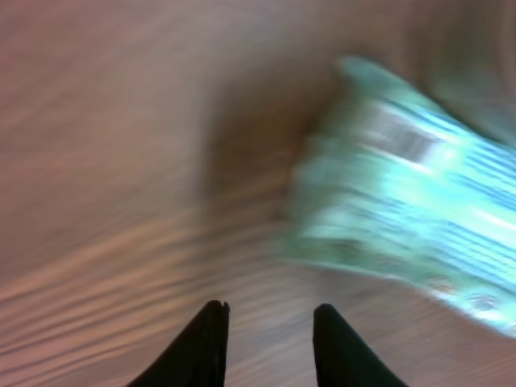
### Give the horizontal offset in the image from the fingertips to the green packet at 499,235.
Right by 93mm

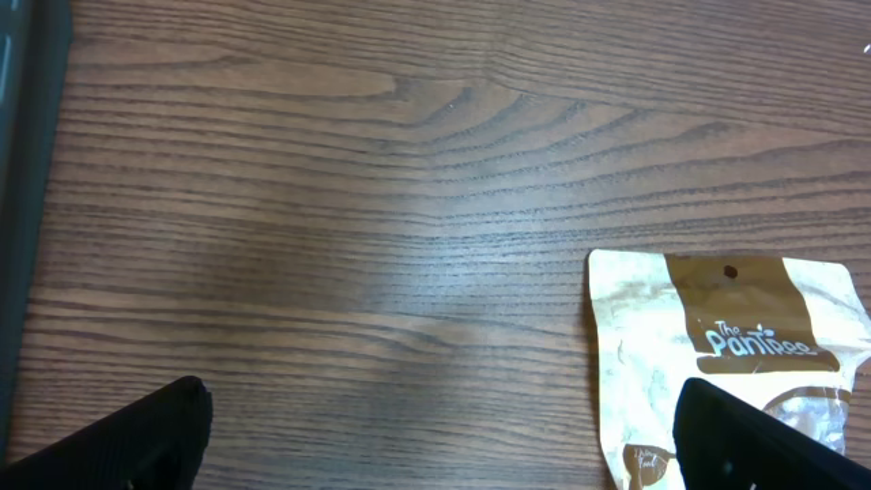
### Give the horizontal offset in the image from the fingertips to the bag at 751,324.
Right by 163mm

